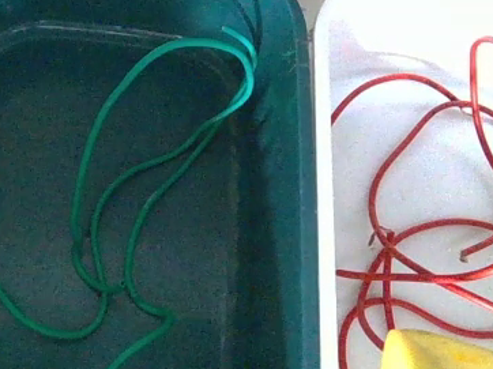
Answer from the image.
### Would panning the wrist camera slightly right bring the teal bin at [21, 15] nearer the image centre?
No

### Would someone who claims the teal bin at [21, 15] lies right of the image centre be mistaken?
Yes

